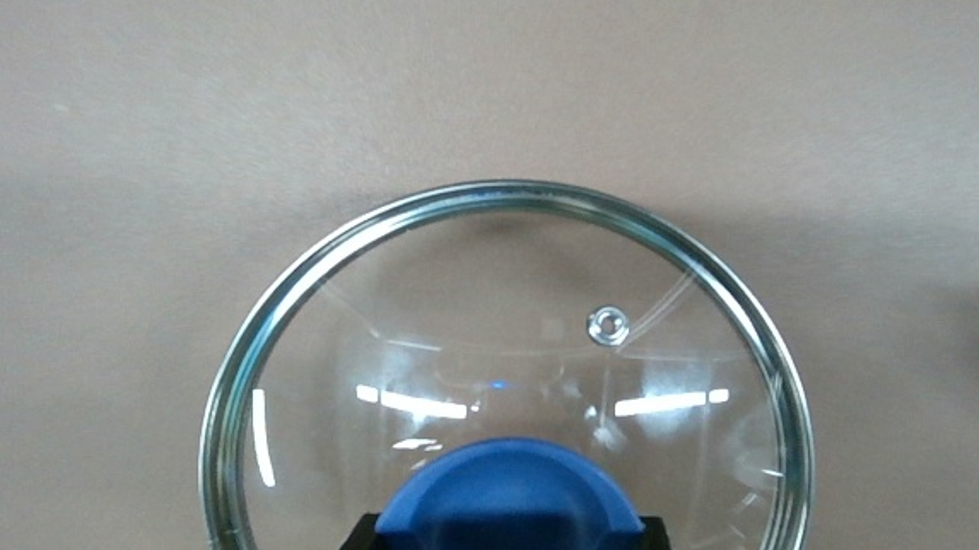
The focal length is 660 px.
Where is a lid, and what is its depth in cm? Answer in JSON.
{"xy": [510, 308], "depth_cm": 23.3}
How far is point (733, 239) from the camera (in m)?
0.246
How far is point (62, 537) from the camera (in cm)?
24.6
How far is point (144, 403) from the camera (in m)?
0.240
